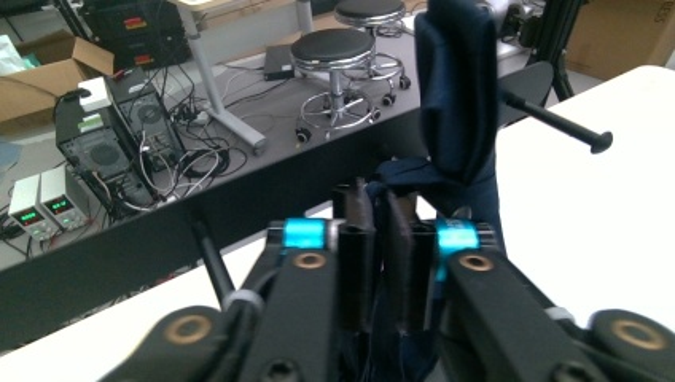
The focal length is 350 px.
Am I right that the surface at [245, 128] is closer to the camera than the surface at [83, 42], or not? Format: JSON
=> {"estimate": true}
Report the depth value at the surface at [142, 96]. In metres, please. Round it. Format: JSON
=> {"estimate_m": 1.3}
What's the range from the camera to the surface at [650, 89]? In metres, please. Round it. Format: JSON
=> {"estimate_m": 0.5}
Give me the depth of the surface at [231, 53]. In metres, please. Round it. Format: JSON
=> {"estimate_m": 1.6}
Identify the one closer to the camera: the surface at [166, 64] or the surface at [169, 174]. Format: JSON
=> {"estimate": "surface at [169, 174]"}
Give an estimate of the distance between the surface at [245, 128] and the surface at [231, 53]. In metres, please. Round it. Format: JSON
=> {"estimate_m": 0.4}
